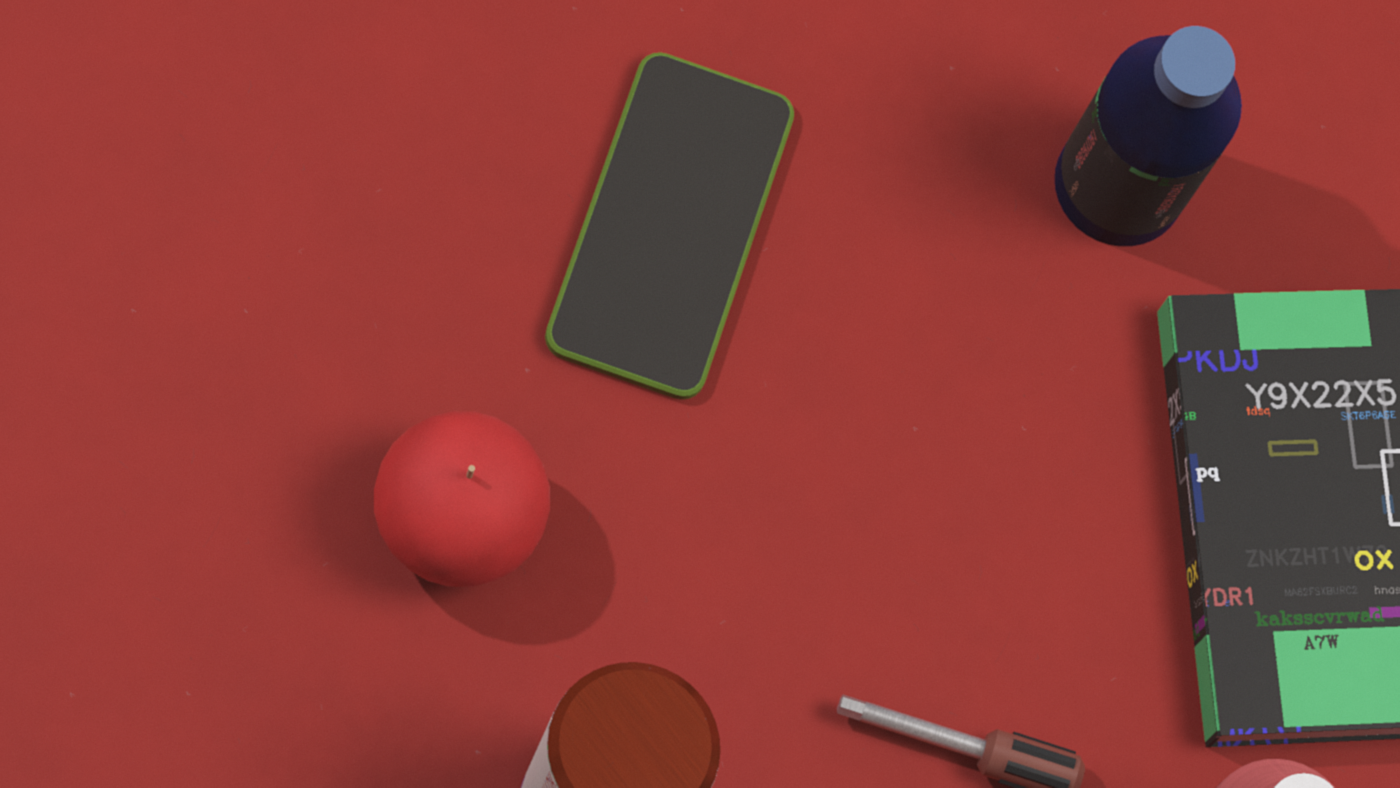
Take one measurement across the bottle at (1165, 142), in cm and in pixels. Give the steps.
Actual size ≈ 5.6 cm
Edge pixels: (1094, 95), (1208, 171)
Size in pixels = √((1208 - 1094)² + (171 - 95)²) = 137 px
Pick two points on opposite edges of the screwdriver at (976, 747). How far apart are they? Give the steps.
Actual size ≈ 10.3 cm
Edge pixels: (839, 703), (1081, 781)
Size in pixels = √((1081 - 839)² + (781 - 703)²) = 254 px
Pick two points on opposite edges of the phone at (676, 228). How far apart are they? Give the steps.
Actual size ≈ 6.9 cm
Edge pixels: (592, 198), (747, 253)
Size in pixels = √((747 - 592)² + (253 - 198)²) = 164 px
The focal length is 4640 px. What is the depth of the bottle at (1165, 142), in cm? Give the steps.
Distance from the camera = focal length × actual size / size in pixels = 4640 × 5.6 / 137 = 189.7 cm
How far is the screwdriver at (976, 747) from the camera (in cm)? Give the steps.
Distance from the camera = focal length × actual size / size in pixels = 4640 × 10.3 / 254 = 188.2 cm
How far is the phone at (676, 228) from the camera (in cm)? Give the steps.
Distance from the camera = focal length × actual size / size in pixels = 4640 × 6.9 / 164 = 195.2 cm
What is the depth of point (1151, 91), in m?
1.862
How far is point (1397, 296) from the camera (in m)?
1.958
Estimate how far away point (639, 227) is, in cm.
193.4
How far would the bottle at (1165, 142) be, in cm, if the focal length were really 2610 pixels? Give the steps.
Distance from the camera = focal length × actual size / size in pixels = 2610 × 5.6 / 137 = 106.7 cm
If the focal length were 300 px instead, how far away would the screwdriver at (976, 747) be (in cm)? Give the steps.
Distance from the camera = focal length × actual size / size in pixels = 300 × 10.3 / 254 = 12.2 cm
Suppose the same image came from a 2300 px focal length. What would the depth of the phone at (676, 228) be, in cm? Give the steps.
Distance from the camera = focal length × actual size / size in pixels = 2300 × 6.9 / 164 = 96.8 cm
